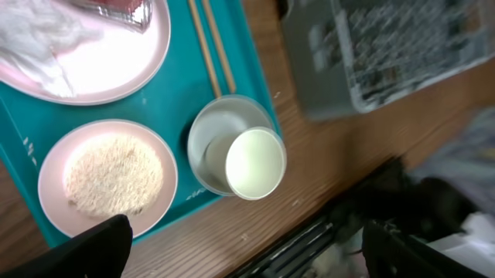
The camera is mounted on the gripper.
(1) fingertips to the pink bowl at pixel [67, 219] under 16 centimetres?
Solution: Nope
